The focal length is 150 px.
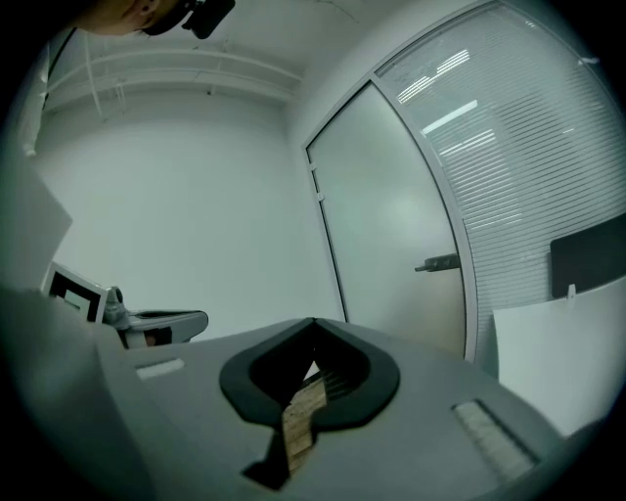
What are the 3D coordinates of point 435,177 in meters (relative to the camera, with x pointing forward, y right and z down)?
(0.535, 0.562, -0.330)

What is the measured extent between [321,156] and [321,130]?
10.29 inches

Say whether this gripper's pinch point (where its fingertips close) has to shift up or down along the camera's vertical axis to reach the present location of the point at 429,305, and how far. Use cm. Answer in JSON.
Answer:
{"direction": "down", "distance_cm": 23.9}

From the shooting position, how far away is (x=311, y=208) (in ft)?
4.25

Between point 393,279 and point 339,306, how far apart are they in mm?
512

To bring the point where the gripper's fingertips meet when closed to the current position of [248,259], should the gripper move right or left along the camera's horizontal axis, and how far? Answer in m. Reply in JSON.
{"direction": "left", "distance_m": 0.494}

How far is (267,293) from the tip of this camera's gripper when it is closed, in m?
1.07

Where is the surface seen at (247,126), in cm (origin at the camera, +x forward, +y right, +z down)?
(132.4, -76.9, -139.7)

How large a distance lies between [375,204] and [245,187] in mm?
1061

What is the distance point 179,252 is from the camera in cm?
82.1

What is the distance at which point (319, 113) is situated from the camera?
43.20 inches

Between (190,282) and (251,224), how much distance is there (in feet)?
2.07

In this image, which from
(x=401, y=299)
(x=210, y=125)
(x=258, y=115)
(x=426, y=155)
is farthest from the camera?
(x=258, y=115)

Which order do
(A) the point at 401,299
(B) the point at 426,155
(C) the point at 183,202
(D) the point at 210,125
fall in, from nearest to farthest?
1. (B) the point at 426,155
2. (A) the point at 401,299
3. (C) the point at 183,202
4. (D) the point at 210,125

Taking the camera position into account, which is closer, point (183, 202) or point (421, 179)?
point (421, 179)

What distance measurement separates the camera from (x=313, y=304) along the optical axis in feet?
4.05

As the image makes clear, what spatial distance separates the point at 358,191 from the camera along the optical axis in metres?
0.92

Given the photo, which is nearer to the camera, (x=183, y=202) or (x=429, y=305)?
(x=429, y=305)

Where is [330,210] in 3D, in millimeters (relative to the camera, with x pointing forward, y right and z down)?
(1163, 121, -303)

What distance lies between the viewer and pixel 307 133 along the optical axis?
125.6cm

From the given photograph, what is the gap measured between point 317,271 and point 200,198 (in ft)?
3.79

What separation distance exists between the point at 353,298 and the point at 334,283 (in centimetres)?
20.1

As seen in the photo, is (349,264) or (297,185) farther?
(297,185)

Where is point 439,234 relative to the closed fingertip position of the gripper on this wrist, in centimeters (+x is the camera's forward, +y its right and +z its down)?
(46.1, 58.8, -11.9)

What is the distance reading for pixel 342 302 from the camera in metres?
1.11

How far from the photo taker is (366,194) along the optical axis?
2.890ft

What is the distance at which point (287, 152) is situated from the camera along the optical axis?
150.6cm
